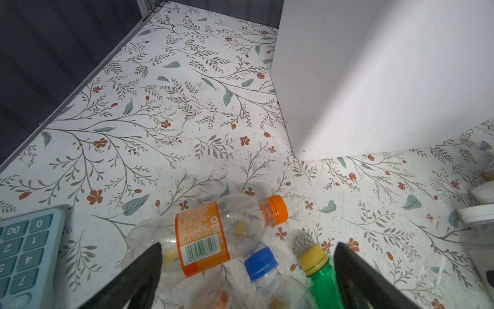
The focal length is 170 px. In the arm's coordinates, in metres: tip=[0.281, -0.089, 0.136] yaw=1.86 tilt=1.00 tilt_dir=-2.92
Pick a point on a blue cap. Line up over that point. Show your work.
Blue cap: pixel (261, 263)
Going straight down, the gripper lands at: (236, 259)
Offset right in the picture ≈ 0.024 m
Offset up in the picture ≈ -0.003 m
Picture right, in the arm's axes = (cos(yaw), sin(yaw)) = (cos(1.86), sin(1.86)) = (-0.285, 0.958)
Picture up, in the arm's axes = (-sin(yaw), cos(yaw)) = (-0.958, -0.285)
Move = offset right × picture right + offset up × picture up = 0.024 × (-0.285, 0.958) + (-0.003) × (-0.958, -0.285) = (-0.004, 0.024) m
New position = tip + move = (0.281, -0.089) + (-0.004, 0.024) = (0.277, -0.065) m
Distance to move = √((-0.004)² + 0.024²) = 0.024 m
Lined up to begin with (within 0.02 m)? 0.024 ≥ 0.02, so no
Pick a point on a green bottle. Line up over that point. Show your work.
Green bottle: pixel (314, 263)
Going straight down, the gripper lands at: (236, 259)
Offset right in the picture ≈ 0.084 m
Offset up in the picture ≈ -0.004 m
Picture right, in the arm's axes = (cos(yaw), sin(yaw)) = (cos(1.86), sin(1.86)) = (-0.285, 0.958)
Picture up, in the arm's axes = (-sin(yaw), cos(yaw)) = (-0.958, -0.285)
Move = offset right × picture right + offset up × picture up = 0.084 × (-0.285, 0.958) + (-0.004) × (-0.958, -0.285) = (-0.020, 0.082) m
New position = tip + move = (0.281, -0.089) + (-0.020, 0.082) = (0.261, -0.007) m
Distance to move = √((-0.020)² + 0.082²) = 0.084 m
Lined up to begin with (within 0.02 m)? 0.084 ≥ 0.02, so no
